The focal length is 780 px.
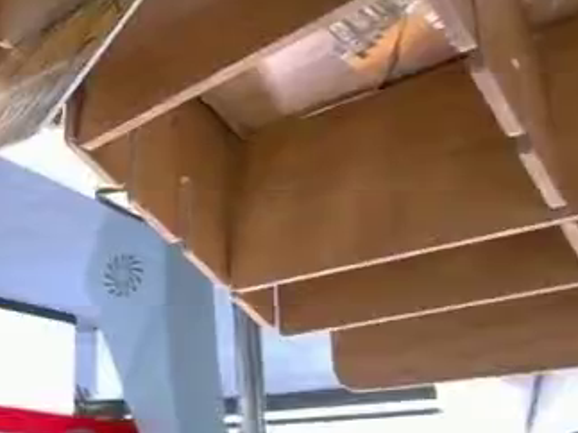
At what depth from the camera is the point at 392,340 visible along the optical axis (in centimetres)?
25.5

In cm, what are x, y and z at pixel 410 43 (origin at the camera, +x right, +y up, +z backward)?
(3.2, 4.6, -21.6)

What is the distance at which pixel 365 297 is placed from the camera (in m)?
0.236

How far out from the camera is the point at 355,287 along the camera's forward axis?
23.9cm

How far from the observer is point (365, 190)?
22.1 centimetres

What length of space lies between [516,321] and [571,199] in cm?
6.4

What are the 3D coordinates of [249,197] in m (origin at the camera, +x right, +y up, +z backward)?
(-0.013, 0.006, -0.246)

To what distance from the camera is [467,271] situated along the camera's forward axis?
0.723 feet

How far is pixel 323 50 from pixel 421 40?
0.026 meters

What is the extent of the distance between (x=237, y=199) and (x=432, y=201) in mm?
68

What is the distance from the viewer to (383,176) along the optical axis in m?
0.219

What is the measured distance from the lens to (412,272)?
23.0cm

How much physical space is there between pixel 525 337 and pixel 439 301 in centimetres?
3.1

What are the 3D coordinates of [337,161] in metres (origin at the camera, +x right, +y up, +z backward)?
(0.013, 0.016, -0.231)

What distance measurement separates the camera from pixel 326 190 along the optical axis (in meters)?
0.229

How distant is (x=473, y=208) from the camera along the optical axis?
198mm
